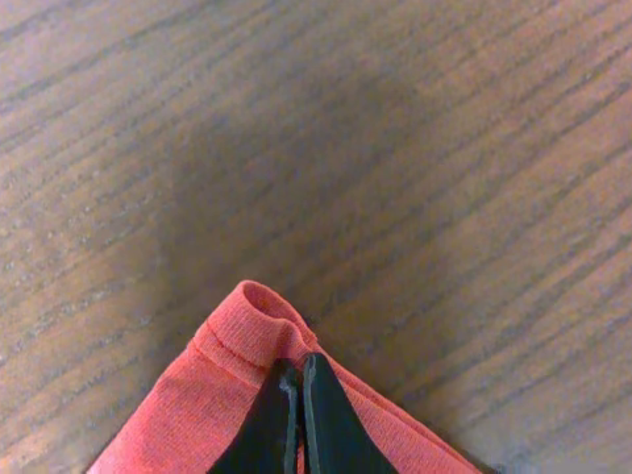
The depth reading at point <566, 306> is 9.9 cm.
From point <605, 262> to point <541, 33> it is 5.6 cm.
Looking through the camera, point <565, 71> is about 10.2 cm away.
